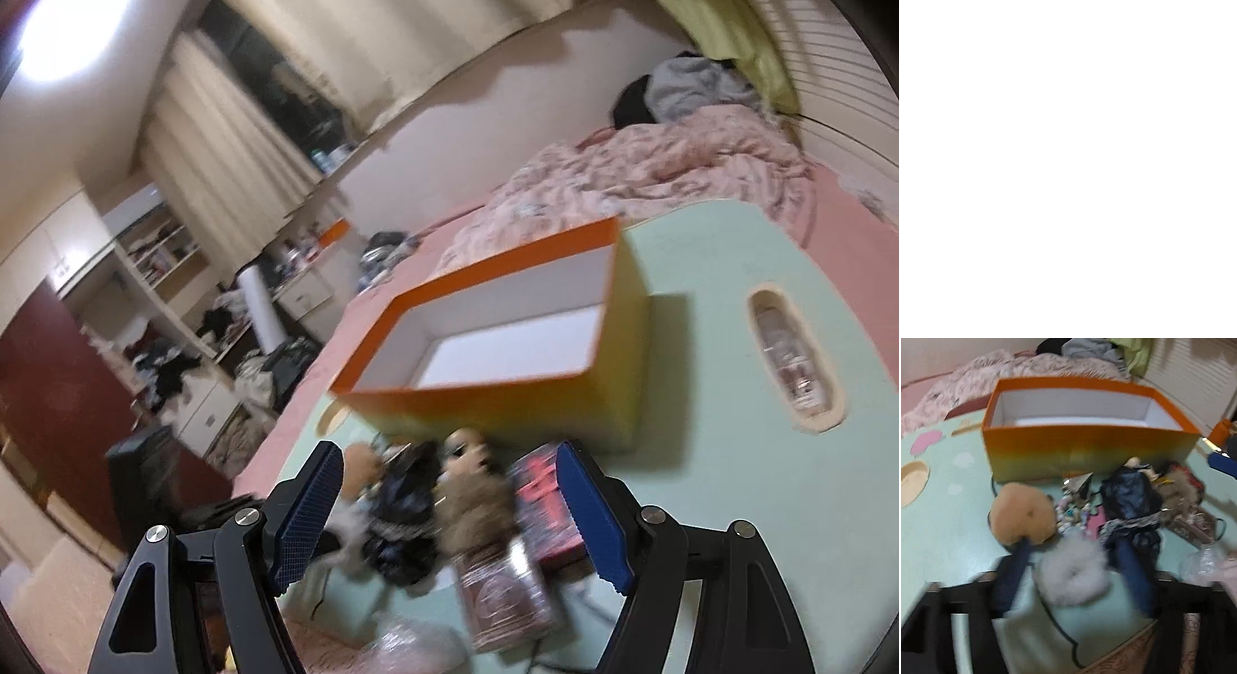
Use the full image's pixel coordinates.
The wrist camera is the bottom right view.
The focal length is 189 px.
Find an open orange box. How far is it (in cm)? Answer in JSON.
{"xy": [1090, 445], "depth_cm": 16.3}
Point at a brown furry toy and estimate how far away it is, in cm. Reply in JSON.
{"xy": [1182, 492], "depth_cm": 15.5}
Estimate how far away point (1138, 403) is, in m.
0.284
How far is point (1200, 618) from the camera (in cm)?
5.2
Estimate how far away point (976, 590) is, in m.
0.063
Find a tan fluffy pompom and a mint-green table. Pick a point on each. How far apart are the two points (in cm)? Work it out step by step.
Tan fluffy pompom: pixel (1022, 512), depth ≈ 13.3 cm
Mint-green table: pixel (922, 532), depth ≈ 13.7 cm
Gap across the image ≈ 11.4 cm
Depth gap = 13.7 - 13.3 = 0.4 cm
Total distance = sqrt(gap across the image^2 + depth gap^2) = sqrt(11.4^2 + 0.4^2) = 11.4 cm
